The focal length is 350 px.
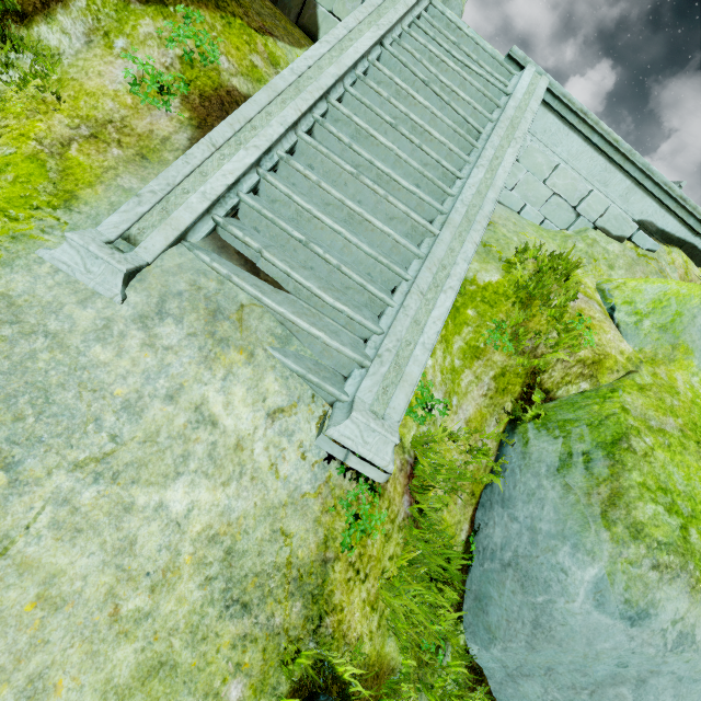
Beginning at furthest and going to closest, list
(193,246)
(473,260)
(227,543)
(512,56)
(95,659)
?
(512,56)
(473,260)
(193,246)
(227,543)
(95,659)

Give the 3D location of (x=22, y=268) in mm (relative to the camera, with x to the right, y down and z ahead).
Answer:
(-2334, -581, 2494)

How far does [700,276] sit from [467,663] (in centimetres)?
858

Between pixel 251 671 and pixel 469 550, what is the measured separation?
3.00m

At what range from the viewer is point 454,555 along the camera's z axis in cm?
389

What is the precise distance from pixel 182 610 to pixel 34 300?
7.62 feet

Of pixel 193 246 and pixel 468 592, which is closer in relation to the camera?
pixel 193 246

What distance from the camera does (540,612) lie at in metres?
3.61

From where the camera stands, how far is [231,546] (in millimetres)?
2555

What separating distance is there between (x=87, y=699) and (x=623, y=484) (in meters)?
4.75

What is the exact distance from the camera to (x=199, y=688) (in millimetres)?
2229

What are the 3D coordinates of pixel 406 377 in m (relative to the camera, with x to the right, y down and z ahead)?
(0.55, 0.26, 3.43)

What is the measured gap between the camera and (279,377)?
3.16 metres

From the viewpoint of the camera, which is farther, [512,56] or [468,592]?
[512,56]

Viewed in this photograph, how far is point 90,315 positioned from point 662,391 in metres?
6.56

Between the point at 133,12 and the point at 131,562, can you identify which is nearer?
the point at 131,562

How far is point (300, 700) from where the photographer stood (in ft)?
8.43

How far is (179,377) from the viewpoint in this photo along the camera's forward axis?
2.69 m

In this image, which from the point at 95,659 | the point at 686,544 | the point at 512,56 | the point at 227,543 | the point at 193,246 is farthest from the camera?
the point at 512,56

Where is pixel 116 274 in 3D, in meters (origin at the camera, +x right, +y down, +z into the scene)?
(-1.79, -0.58, 2.69)

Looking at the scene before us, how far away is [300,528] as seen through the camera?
2.87 m

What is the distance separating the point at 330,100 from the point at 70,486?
15.6 ft

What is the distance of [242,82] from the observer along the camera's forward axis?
4.11m
